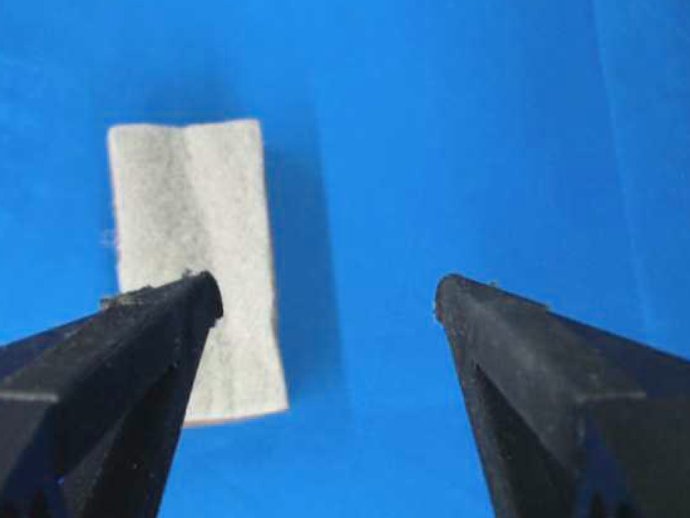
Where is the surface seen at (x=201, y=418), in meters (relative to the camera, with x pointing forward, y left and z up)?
(0.280, 0.049, -0.055)

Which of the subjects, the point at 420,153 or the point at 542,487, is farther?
the point at 420,153

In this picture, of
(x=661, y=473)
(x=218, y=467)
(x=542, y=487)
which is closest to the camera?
(x=661, y=473)

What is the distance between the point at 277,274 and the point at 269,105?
2.74 inches

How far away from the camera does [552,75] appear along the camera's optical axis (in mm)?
351

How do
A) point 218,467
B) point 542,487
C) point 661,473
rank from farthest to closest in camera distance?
point 218,467, point 542,487, point 661,473

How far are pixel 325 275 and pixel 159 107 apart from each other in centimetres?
9.4

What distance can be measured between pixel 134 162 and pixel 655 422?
24.7 cm

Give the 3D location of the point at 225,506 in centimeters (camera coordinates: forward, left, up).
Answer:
(29.9, 4.4, -9.1)

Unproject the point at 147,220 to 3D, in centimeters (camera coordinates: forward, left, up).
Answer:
(29.0, 7.0, 1.4)

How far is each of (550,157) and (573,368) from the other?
270 millimetres

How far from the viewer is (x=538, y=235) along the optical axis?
336mm

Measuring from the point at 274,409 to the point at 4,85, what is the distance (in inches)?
6.51

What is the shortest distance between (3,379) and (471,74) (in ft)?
0.957

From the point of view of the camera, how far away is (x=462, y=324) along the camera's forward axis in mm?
131

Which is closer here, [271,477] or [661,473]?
[661,473]

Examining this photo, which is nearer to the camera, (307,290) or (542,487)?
(542,487)

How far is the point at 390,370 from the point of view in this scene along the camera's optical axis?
1.040 feet

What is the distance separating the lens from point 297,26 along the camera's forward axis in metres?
0.340

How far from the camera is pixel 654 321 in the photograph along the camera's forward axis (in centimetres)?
33.6

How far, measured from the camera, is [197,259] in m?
0.293

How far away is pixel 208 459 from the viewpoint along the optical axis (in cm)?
30.1

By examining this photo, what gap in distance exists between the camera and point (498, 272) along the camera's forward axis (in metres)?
0.331
